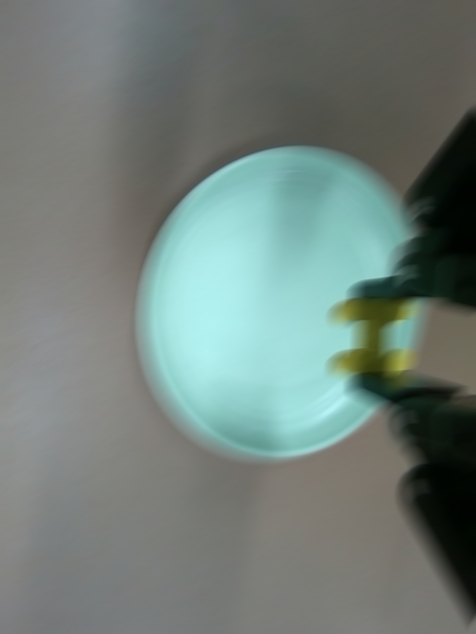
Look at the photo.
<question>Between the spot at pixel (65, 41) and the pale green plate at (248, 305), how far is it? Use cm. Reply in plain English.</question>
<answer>My estimate is 18.0 centimetres.</answer>
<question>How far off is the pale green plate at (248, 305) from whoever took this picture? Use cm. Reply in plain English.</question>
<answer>25.9 centimetres or so.</answer>
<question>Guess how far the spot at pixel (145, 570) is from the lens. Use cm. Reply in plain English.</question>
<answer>Approximately 26.2 centimetres.</answer>
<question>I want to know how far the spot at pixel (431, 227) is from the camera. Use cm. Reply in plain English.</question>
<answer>I'd estimate 10.9 centimetres.</answer>
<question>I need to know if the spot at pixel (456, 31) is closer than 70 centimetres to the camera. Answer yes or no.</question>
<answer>yes</answer>
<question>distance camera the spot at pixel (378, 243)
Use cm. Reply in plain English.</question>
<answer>The camera is 27.8 centimetres from the spot at pixel (378, 243).</answer>
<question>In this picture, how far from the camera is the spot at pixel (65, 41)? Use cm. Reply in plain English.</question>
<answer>Its depth is about 20.5 centimetres.</answer>
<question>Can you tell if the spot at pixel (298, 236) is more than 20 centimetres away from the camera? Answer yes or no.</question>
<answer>yes</answer>
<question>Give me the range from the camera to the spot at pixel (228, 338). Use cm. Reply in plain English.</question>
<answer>Maybe 25.7 centimetres.</answer>
